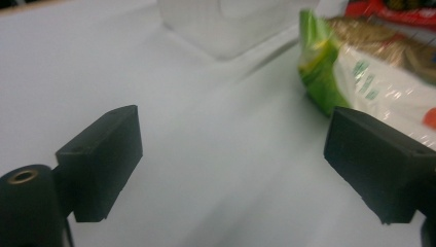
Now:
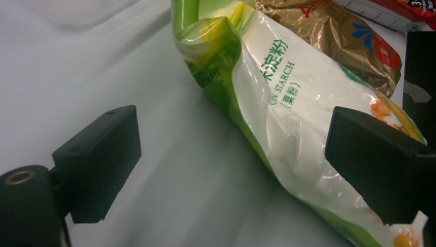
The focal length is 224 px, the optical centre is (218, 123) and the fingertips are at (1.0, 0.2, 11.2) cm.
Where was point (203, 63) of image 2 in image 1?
[311, 67]
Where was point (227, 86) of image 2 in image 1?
[326, 82]
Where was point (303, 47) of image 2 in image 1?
[382, 65]
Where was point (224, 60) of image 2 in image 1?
[325, 64]
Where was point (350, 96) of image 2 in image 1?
[425, 97]
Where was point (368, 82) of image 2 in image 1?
out of view
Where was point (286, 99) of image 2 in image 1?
[368, 97]
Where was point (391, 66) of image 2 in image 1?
out of view
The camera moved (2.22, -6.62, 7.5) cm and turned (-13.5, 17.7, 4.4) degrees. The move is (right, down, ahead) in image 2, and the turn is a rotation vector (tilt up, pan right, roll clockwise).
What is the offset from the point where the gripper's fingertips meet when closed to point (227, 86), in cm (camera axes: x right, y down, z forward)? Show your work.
In image 1: (326, 82)
Lens distortion: small
Without the rotation = (326, 82) rotated by (13.5, -17.7, -4.4) degrees = (249, 25)
Shift in y = 25 - 86 = -61 px
Pixels from centre = 25 - 123 = -98 px
Depth = (focal length · move down - pixels from centre · move ahead) / shift = (224 · (-6.62) - (-98) · 7.5) / (-61) = (-1482.88 - (-735)) / (-61) = -747.88 / (-61) = 12.3 cm
Right of the camera = (x - centre x) · depth / focal length = (227 - 218) · 12.3 / 224 = 0.5 cm
Down from the camera = (y - centre y) · depth / focal length = (86 - 123) · 12.3 / 224 = -2.0 cm
From the fingertips = (right, down, depth) - fingertips = (0.5, -2.0, 12.3) - (1.0, 0.2, 11.2) = (-0.5, -2.2, 1.1) cm
Between the fingers? no
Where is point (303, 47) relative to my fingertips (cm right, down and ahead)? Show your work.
In image 1: (382, 65)
Lens distortion: small
Without the rotation = (382, 65) rotated by (13.5, -17.7, -4.4) degrees = (296, 9)
Shift in y = 9 - 47 = -38 px
Pixels from centre = 9 - 123 = -114 px
Depth = (focal length · move down - pixels from centre · move ahead) / shift = (224 · (-6.62) - (-114) · 7.5) / (-38) = (-1482.88 - (-855)) / (-38) = -627.88 / (-38) = 16.5 cm
Right of the camera = (x - centre x) · depth / focal length = (303 - 218) · 16.5 / 224 = 6.3 cm
Down from the camera = (y - centre y) · depth / focal length = (47 - 123) · 16.5 / 224 = -5.6 cm
From the fingertips = (right, down, depth) - fingertips = (6.3, -5.6, 16.5) - (1.0, 0.2, 11.2) = (5.3, -5.8, 5.3) cm
Between the fingers? no
